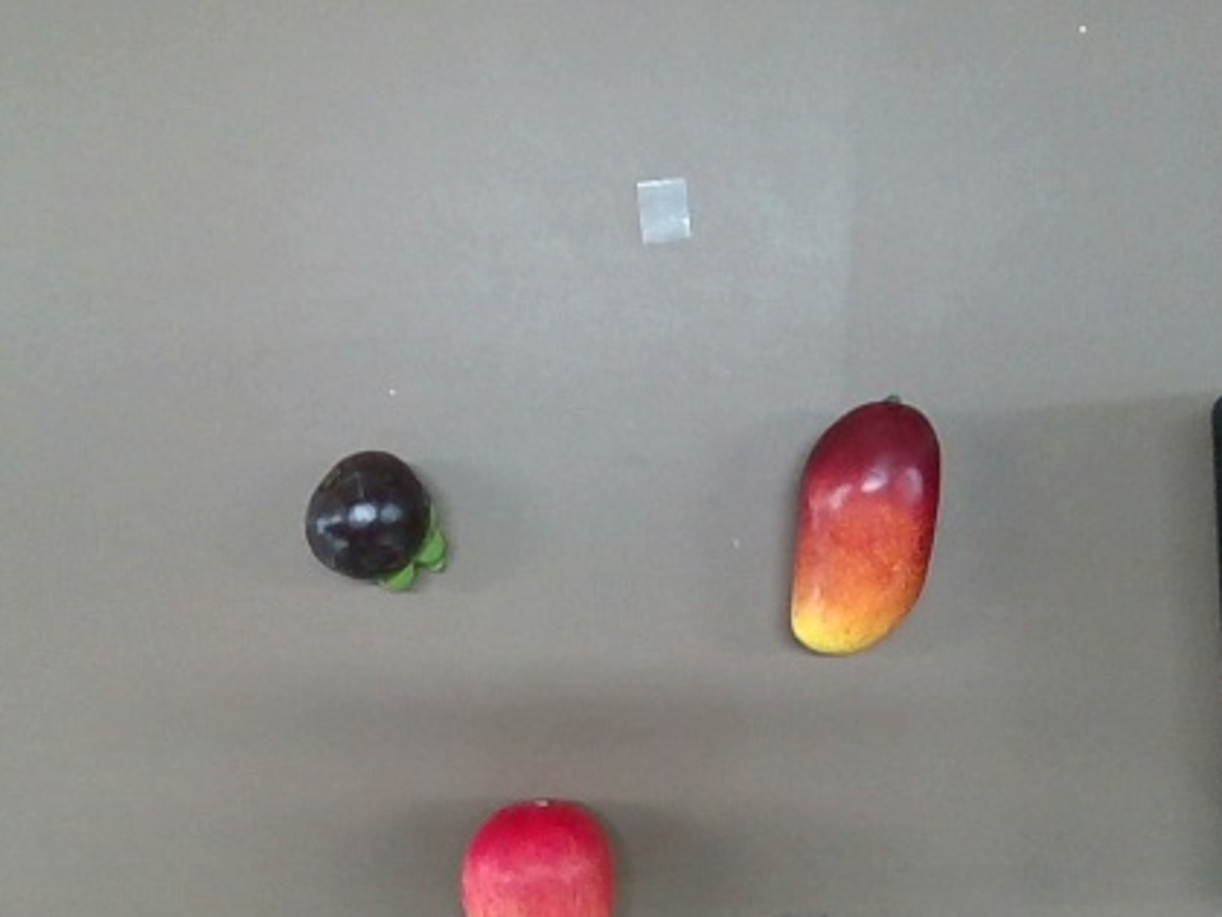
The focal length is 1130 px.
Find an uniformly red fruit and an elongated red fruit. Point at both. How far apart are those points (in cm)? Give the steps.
Uniformly red fruit: pixel (536, 860), depth ~ 53.0 cm
Elongated red fruit: pixel (874, 467), depth ~ 51.0 cm
Difference across the image ~ 23.9 cm
Depth difference = 53.0 - 51.0 = 2.0 cm
Straight-line distance = sqrt(difference across the image**2 + depth difference**2) = sqrt(23.9**2 + 2.0**2) = 24.0 cm
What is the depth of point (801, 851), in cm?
57.7
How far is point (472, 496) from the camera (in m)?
0.577
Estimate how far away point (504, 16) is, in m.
0.560
